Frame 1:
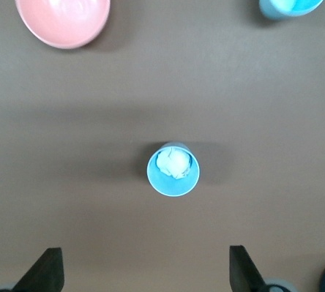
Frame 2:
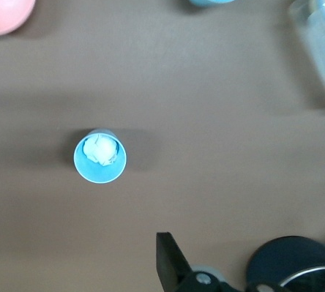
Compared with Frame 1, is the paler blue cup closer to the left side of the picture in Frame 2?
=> yes
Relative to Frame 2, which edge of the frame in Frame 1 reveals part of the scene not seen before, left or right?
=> left
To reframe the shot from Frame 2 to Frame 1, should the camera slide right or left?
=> left
